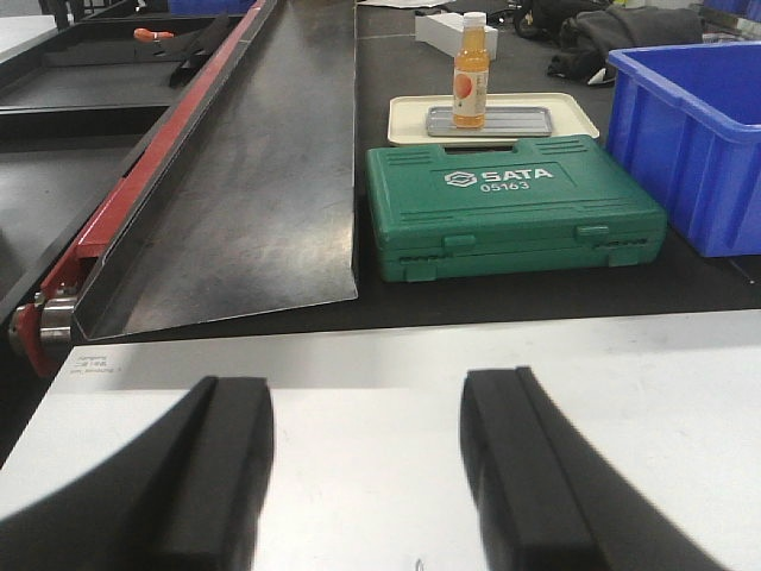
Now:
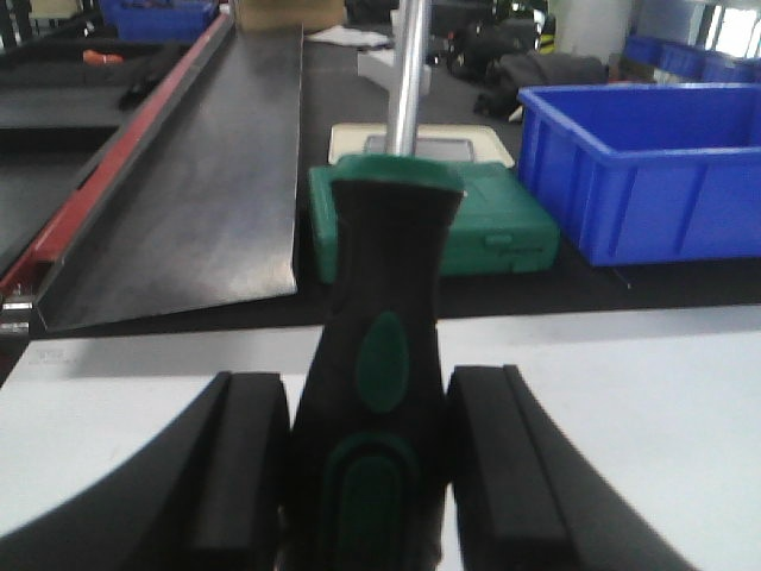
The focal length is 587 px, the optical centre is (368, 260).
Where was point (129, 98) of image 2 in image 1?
[179, 75]
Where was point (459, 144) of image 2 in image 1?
[534, 113]
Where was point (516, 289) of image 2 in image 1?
[613, 287]
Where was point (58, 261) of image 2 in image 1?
[99, 261]
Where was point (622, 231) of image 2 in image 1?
[745, 217]
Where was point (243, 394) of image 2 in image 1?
on the gripper
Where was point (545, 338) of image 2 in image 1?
[650, 347]
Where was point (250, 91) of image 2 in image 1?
[302, 63]
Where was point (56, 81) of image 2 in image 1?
[108, 60]
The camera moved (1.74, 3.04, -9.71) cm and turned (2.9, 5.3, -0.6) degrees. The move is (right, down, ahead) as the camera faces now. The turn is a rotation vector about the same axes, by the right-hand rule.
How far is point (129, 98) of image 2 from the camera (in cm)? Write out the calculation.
Same point in image 1: (179, 75)
Lens distortion: small
With the camera's turn undone = (179, 75) rotated by (-2.9, -5.3, 0.6) degrees = (122, 99)
Shift in x = 122 - 129 = -7 px, too small to triangulate
Depth ≈ 192.8 cm
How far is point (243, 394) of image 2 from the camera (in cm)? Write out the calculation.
Same point in image 1: it moves with the camera, so can't triangulate
Depth ≈ 11.0 cm
